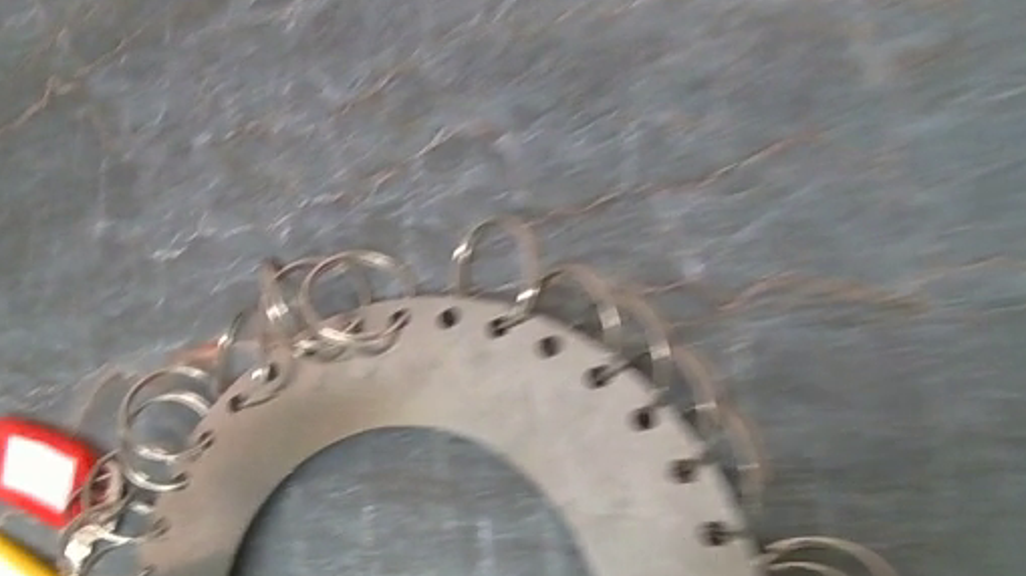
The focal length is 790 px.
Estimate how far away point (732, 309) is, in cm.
14.2
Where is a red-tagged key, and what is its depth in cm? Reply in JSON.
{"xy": [31, 466], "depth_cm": 20.6}
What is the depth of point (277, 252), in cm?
18.7
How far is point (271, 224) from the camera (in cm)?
18.9
